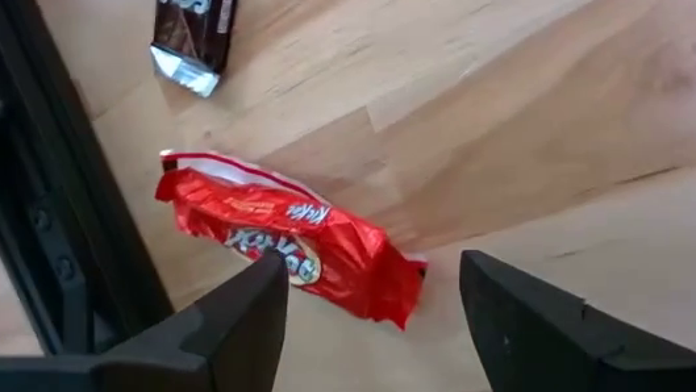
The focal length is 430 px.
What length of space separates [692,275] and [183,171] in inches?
5.27

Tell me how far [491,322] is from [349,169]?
0.056 meters

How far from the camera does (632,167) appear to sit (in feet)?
0.302

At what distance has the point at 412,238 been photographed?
0.119 meters

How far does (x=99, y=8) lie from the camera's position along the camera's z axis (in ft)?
0.494

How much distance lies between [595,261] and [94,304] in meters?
0.167

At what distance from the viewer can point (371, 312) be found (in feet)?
0.388

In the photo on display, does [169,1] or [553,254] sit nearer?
[553,254]

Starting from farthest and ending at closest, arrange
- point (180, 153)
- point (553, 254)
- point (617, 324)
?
point (180, 153) > point (553, 254) > point (617, 324)

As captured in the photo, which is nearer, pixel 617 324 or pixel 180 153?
pixel 617 324

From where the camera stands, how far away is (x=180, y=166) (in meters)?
0.134

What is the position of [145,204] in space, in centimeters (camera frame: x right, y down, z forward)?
(-8.0, 0.3, 16.5)

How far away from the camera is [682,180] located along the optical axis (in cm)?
8.9

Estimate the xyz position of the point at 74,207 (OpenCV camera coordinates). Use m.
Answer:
(-0.103, 0.004, 0.156)

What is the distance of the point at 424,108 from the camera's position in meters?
0.109

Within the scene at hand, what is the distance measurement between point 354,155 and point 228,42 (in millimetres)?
53

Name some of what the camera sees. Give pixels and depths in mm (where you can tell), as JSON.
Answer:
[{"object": "red-wrapped candy", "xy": [291, 249]}, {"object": "dark bar", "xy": [194, 8], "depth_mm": 122}]

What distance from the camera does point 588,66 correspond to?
0.299 ft
